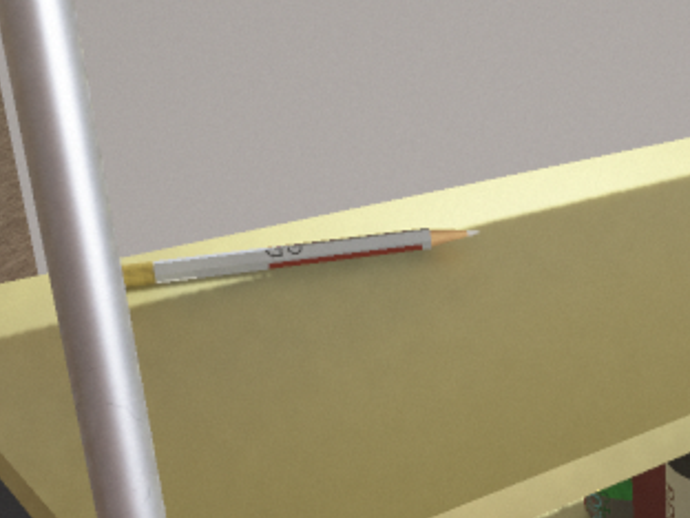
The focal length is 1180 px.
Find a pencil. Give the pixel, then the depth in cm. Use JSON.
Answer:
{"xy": [286, 255], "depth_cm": 47.7}

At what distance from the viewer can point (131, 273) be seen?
1.551 ft

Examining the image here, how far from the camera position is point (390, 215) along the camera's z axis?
0.553 metres

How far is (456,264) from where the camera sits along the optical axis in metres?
0.458

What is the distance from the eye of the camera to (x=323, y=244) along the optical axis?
18.84 inches

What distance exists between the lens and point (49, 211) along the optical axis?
20.5cm

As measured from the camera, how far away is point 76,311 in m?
0.209
